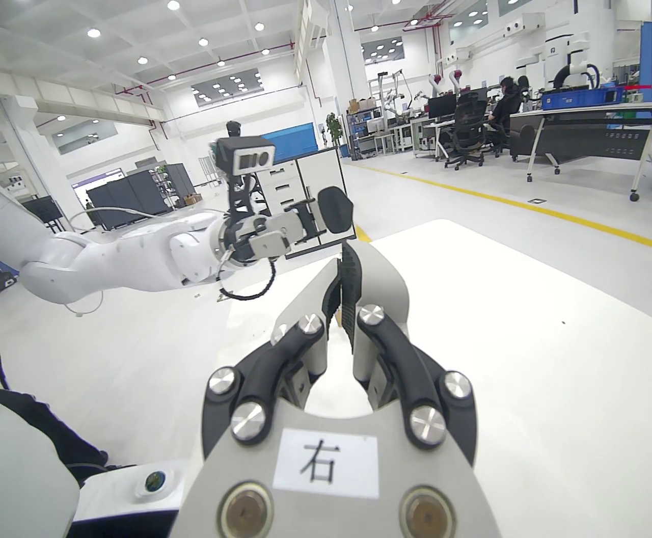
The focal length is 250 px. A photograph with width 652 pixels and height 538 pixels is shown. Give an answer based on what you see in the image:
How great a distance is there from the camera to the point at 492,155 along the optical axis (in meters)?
4.30

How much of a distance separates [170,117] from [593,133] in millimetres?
8131

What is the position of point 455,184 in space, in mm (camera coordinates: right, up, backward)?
(1752, 995, -3388)

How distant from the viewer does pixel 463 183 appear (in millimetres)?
3328

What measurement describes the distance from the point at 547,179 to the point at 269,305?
3442 millimetres

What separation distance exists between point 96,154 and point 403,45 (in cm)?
808.0

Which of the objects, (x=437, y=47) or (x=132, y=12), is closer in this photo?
(x=132, y=12)

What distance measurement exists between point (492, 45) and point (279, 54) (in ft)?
15.98

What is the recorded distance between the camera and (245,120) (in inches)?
247.60

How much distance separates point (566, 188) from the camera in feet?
7.57

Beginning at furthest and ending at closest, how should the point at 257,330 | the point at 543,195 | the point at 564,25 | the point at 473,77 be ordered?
the point at 473,77
the point at 564,25
the point at 543,195
the point at 257,330

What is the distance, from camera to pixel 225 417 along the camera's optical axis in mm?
64

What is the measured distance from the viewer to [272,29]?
4993mm

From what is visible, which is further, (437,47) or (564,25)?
(437,47)

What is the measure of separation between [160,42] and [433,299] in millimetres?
6624

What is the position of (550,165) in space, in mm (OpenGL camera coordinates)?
(2806, 1145, -2975)

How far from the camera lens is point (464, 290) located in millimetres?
406

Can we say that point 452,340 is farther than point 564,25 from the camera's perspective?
No

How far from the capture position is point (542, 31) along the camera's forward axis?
393.1 cm

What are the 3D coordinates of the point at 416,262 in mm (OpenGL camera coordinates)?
(185, -13, -523)

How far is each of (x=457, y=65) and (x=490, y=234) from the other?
599.9 centimetres

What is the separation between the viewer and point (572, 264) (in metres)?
1.40

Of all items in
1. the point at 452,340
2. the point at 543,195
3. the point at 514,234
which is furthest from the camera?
the point at 543,195
